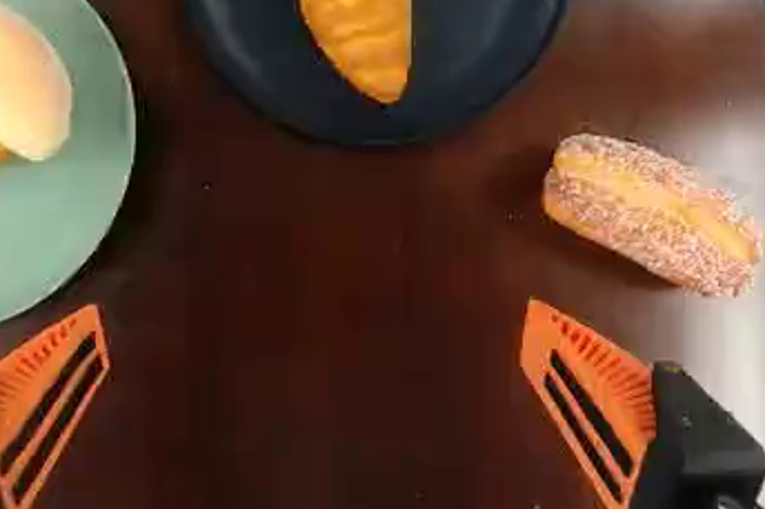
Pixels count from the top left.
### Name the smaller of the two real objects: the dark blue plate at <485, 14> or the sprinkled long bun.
sprinkled long bun

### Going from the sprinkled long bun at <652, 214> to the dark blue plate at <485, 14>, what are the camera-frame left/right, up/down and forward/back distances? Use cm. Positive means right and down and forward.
[-7.4, -13.6, 6.2]

